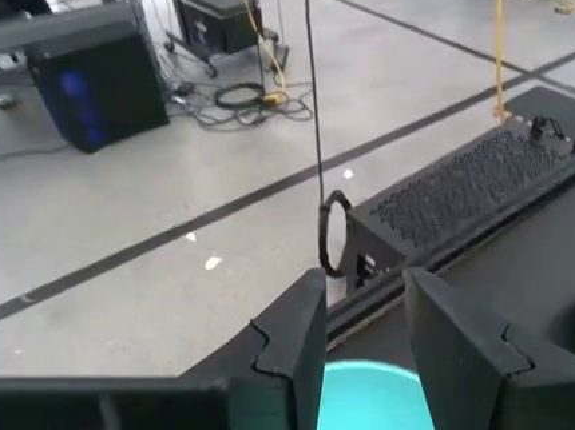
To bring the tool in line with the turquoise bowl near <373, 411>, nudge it right.
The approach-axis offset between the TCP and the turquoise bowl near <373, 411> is 4.7 inches.
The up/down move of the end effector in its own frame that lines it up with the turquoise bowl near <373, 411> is 6.1 inches down.
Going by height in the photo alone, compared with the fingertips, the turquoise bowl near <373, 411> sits lower.
